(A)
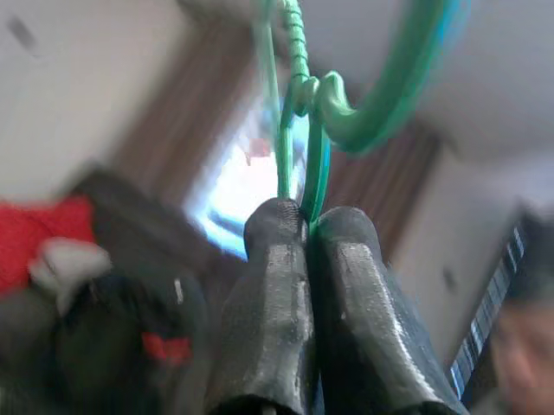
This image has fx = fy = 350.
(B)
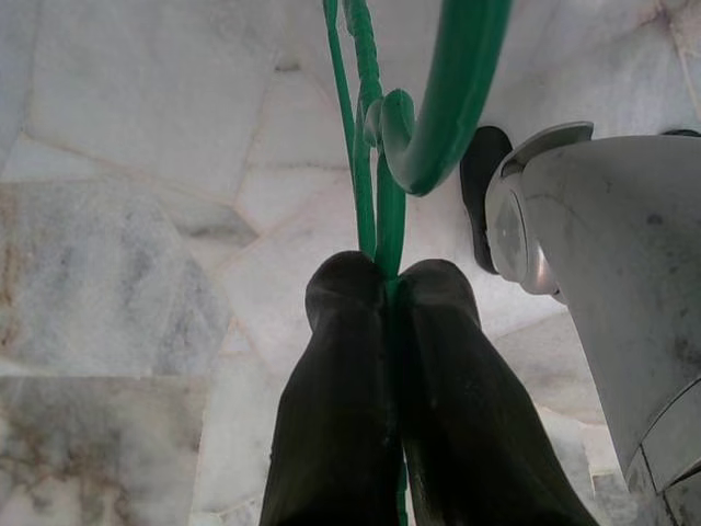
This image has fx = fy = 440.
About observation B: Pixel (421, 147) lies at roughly 7.3 cm from the camera.
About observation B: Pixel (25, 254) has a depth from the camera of 68.2 cm.
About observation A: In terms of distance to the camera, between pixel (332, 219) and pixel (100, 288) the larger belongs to pixel (100, 288).
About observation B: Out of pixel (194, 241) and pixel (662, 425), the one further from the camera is pixel (194, 241).
